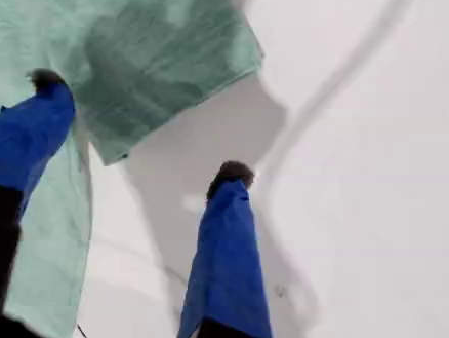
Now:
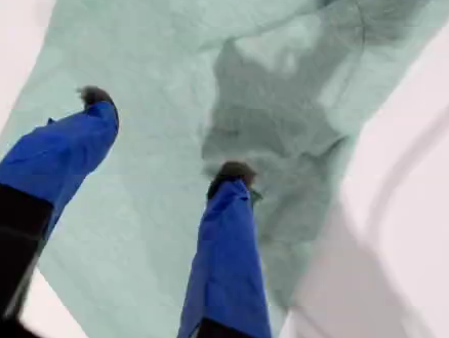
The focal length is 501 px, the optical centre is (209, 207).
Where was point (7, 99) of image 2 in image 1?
out of view
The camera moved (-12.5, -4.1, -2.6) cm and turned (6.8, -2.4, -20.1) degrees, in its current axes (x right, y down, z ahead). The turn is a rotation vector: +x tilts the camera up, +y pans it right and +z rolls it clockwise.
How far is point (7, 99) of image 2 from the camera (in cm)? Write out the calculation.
Same point in image 1: out of view, so can't triangulate
Estimated depth ≈ 38.5 cm
